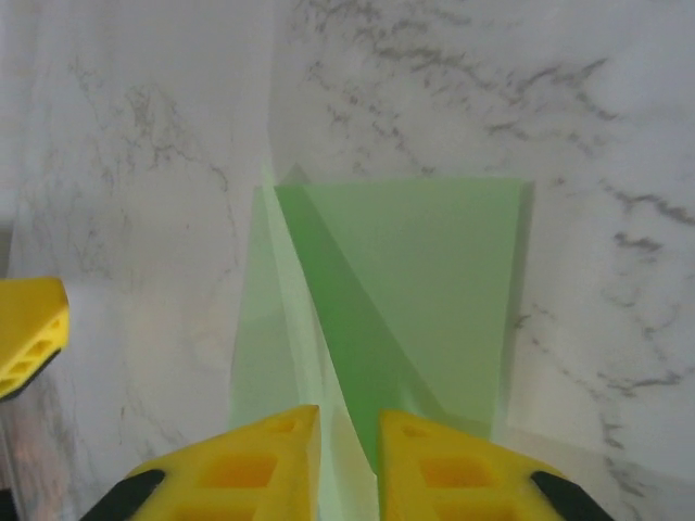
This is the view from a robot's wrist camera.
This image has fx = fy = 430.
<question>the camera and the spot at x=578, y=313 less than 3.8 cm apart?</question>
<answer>no</answer>
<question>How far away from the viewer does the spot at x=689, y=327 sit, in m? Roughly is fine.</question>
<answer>Roughly 0.07 m.</answer>
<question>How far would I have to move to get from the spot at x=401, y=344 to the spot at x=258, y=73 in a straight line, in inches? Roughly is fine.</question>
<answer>Approximately 4 in.</answer>
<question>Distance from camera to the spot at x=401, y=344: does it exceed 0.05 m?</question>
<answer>yes</answer>
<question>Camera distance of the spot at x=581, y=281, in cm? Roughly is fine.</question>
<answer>Approximately 8 cm.</answer>
